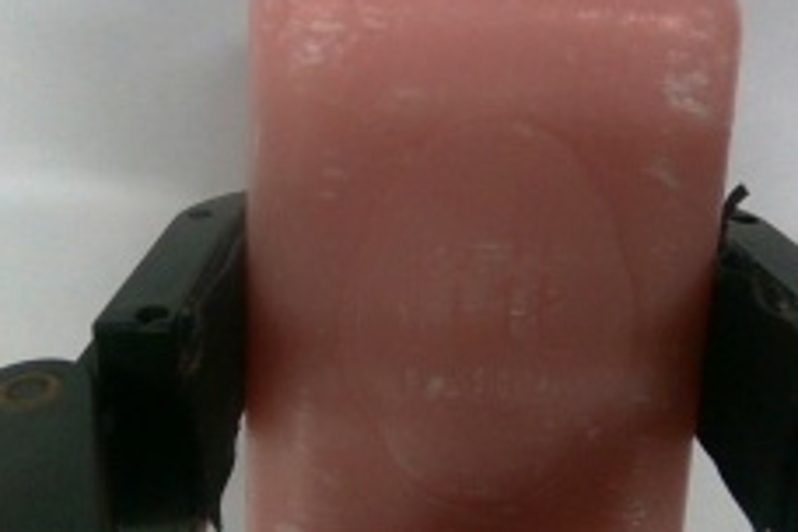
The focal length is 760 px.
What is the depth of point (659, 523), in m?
0.08
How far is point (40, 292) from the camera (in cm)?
12.5
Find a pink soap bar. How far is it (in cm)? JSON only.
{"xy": [495, 82], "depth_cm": 6.7}
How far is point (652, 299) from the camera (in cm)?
7.3
